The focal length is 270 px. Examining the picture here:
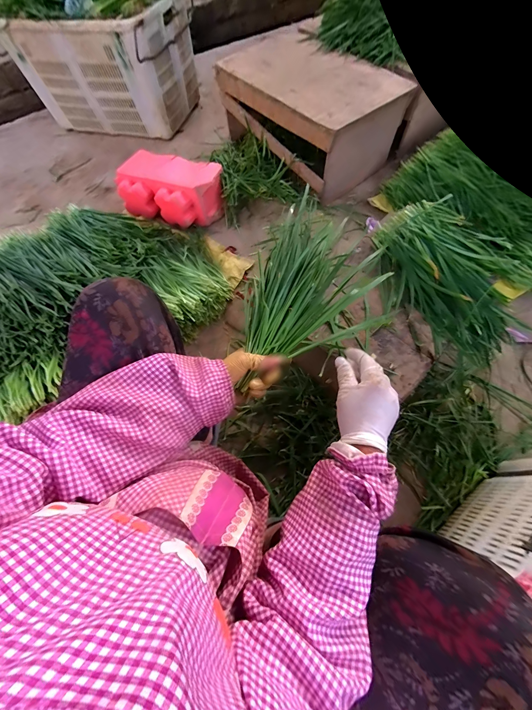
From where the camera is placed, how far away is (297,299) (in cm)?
40.9

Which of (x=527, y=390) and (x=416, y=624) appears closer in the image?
(x=416, y=624)

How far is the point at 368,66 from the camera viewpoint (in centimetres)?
90.5

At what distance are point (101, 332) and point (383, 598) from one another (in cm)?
43.7

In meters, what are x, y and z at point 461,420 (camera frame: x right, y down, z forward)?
(0.487, 0.163, 0.675)

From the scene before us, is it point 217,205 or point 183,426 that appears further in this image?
point 217,205

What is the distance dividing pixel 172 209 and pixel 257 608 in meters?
1.038

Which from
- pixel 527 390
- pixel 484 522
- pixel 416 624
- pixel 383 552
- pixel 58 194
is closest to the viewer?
pixel 416 624

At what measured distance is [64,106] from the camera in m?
1.235

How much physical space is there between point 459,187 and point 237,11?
2007 mm

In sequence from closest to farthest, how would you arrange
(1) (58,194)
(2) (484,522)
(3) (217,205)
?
(2) (484,522) < (3) (217,205) < (1) (58,194)

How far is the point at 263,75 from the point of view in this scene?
36.98 inches

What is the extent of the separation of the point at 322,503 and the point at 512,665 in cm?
18.3

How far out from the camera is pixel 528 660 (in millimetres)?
223

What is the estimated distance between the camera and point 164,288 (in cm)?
73.2

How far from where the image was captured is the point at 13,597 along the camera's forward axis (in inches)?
5.50

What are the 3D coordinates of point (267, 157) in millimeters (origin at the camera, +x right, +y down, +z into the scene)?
(7, -743, 1020)

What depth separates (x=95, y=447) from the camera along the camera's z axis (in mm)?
305

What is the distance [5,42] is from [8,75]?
0.634m

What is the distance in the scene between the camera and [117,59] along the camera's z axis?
101.5cm

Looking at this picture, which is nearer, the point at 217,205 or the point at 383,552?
the point at 383,552

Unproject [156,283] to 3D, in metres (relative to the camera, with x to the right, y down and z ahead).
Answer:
(-0.300, -0.196, 0.745)

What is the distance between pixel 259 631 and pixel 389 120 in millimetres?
1247
